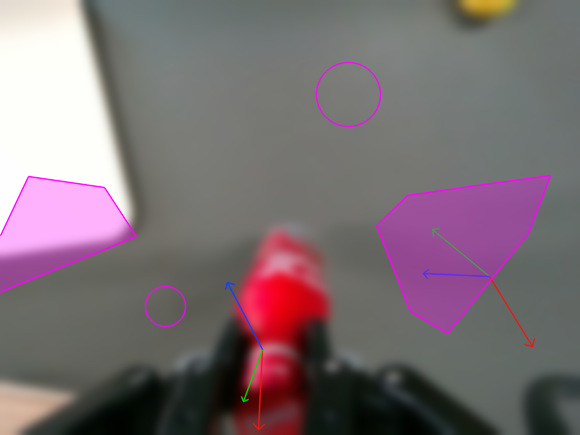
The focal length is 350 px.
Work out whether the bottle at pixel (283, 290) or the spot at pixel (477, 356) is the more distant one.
The spot at pixel (477, 356)
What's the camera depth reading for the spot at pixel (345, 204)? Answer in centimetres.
37.2 centimetres
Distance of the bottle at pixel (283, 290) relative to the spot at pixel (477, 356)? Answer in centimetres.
35.6 centimetres
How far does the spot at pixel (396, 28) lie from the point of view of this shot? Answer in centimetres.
33.8 centimetres
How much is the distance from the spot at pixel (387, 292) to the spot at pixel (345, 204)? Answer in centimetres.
11.2 centimetres
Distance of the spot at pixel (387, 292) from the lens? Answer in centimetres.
39.3 centimetres
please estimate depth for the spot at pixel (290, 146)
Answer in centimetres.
35.8 centimetres
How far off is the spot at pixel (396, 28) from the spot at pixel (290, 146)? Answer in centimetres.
15.4 centimetres
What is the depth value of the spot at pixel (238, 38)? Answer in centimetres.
33.7 centimetres
